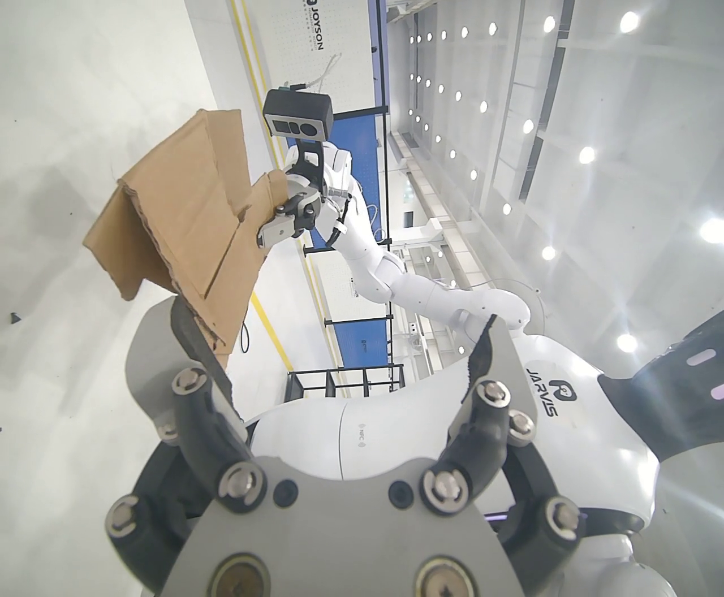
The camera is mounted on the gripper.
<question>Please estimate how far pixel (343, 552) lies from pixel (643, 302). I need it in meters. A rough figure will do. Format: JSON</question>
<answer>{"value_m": 4.87}</answer>
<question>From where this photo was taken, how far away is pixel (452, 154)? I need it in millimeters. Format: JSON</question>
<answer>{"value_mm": 6302}</answer>
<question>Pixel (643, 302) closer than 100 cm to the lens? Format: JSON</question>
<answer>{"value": false}</answer>
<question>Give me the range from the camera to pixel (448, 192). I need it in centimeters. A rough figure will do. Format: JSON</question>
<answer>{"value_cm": 654}</answer>
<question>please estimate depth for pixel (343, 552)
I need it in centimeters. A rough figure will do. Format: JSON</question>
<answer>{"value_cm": 5}</answer>
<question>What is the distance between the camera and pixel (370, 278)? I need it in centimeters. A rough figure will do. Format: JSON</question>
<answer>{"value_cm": 57}</answer>
